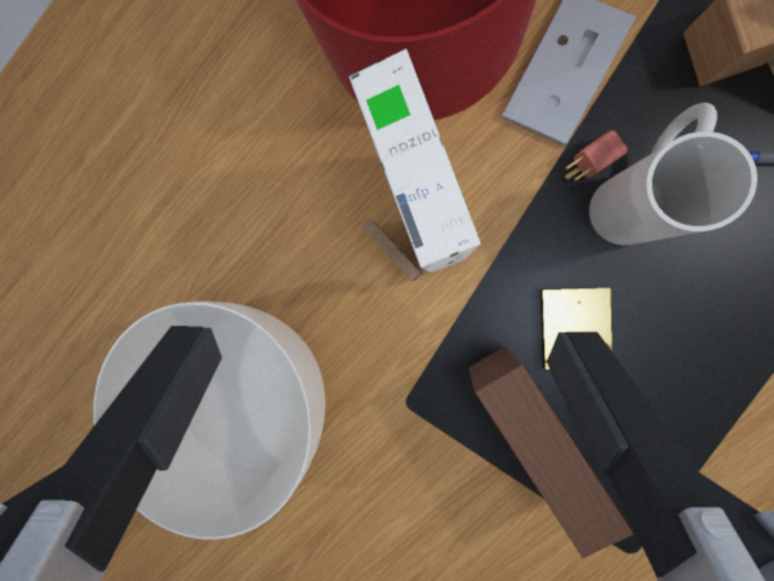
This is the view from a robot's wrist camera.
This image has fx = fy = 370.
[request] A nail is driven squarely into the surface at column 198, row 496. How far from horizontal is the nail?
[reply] ~10 deg
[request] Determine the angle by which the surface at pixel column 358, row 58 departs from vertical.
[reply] ~0 deg
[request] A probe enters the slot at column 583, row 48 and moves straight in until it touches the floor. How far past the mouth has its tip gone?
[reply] ~6mm
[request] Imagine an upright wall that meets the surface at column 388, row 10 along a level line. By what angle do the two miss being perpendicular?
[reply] ~0 deg
